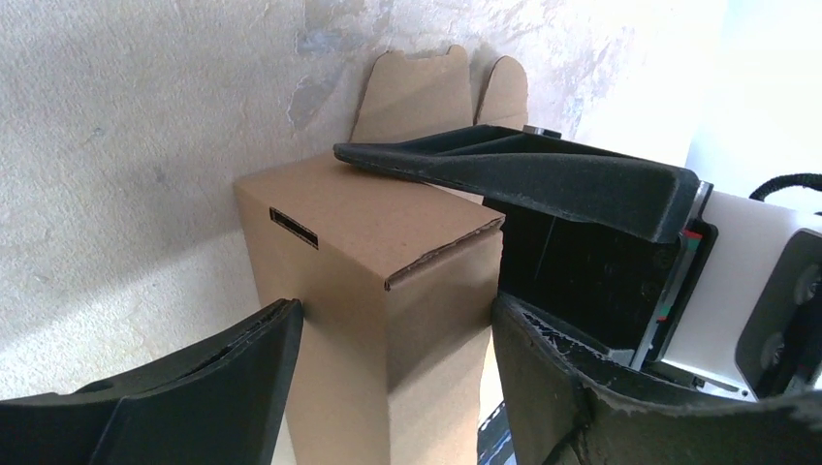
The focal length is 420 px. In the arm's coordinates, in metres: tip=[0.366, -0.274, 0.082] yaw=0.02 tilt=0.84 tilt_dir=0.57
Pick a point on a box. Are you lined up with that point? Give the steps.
Box: at (372, 246)
Spot straight below the gripper: (395, 306)
Error right in the image ≈ -0.017 m
Error up in the image ≈ 0.033 m
Image right, in the arm's axes = (cos(yaw), sin(yaw)) = (cos(0.02), sin(0.02)) = (1.000, 0.020)
Image up, in the arm's axes = (-sin(yaw), cos(yaw)) = (-0.020, 1.000)
Move = error right × image right + error up × image up = -0.017 × (1.000, 0.020) + 0.033 × (-0.020, 1.000) = (-0.018, 0.033) m
Goal = tip + move = (0.366, -0.274) + (-0.018, 0.033) = (0.348, -0.241) m
Distance to move = √((-0.018)² + 0.033²) = 0.038 m
Lined up (within 0.02 m)? 0.038 ≥ 0.02, so no
